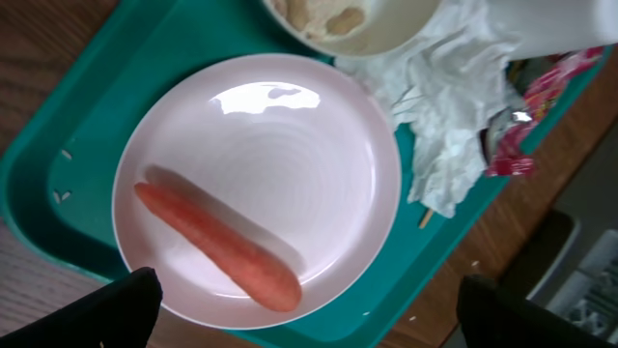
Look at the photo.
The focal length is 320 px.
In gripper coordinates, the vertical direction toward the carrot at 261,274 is down.
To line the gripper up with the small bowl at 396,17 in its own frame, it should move 5.2cm to the right and 7.4cm up.
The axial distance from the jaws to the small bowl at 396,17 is 13.7cm.
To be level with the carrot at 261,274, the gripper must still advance 8.4cm.
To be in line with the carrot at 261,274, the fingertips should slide 3.1cm to the left.
